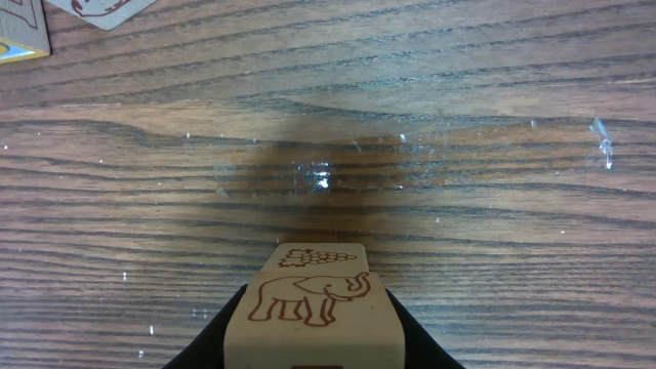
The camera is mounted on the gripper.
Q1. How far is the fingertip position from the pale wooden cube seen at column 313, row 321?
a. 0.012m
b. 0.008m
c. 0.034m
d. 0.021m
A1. c.

